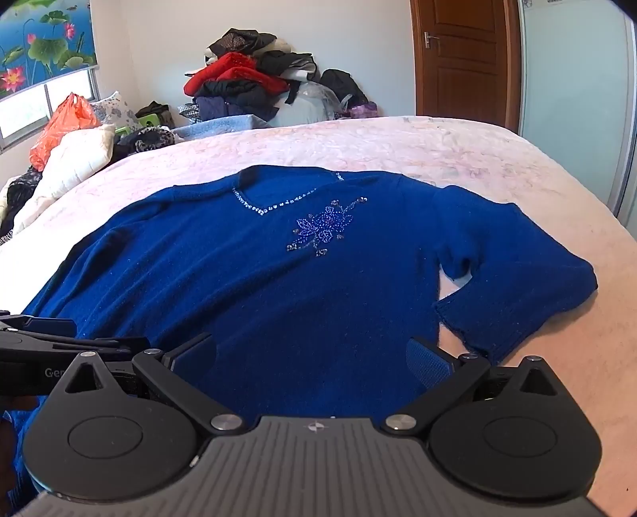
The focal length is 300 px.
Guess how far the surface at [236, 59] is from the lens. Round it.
I'd say 150 centimeters.

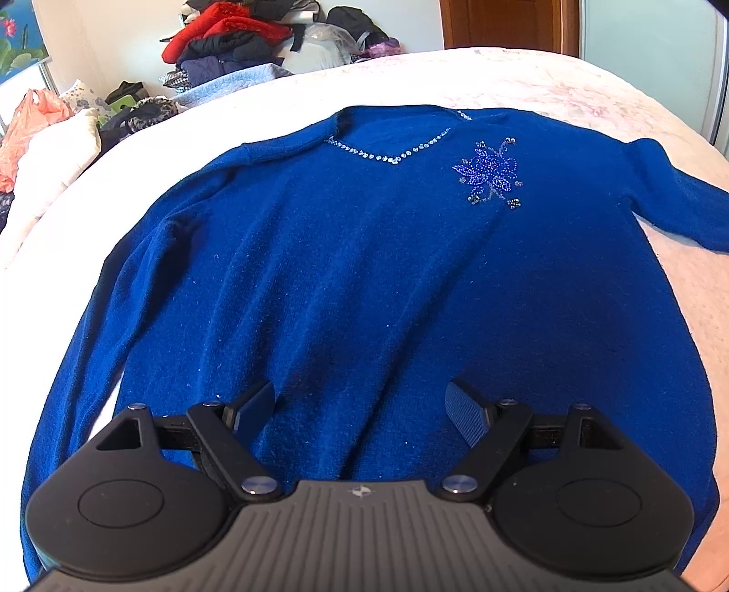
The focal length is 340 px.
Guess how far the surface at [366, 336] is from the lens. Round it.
I'd say 18 centimeters.

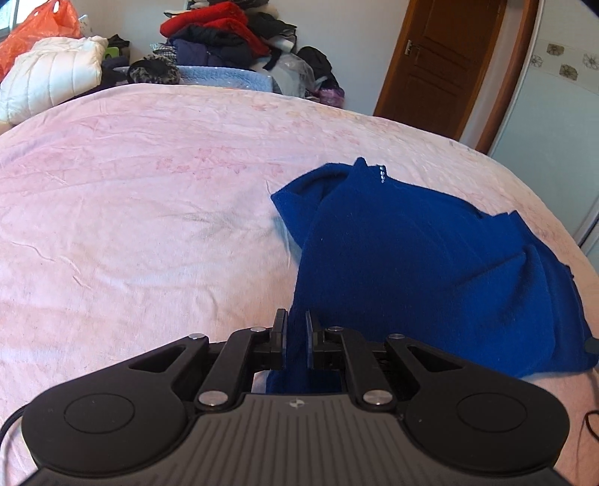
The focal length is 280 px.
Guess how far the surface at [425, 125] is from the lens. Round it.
I'd say 221 centimeters.

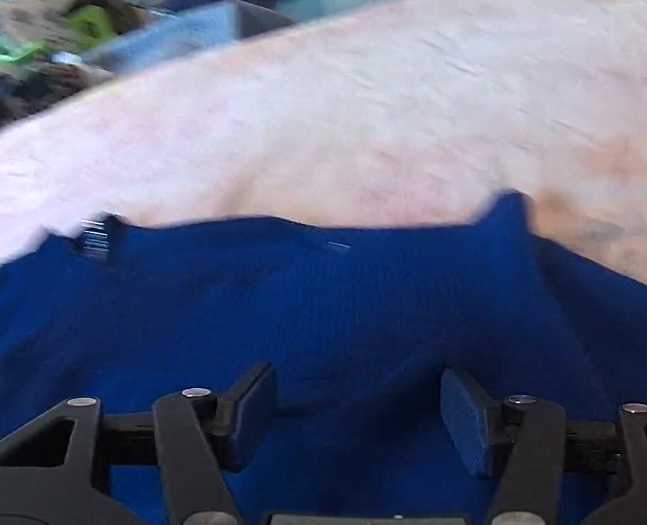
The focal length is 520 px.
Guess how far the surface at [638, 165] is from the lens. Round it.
I'd say 22 centimeters.

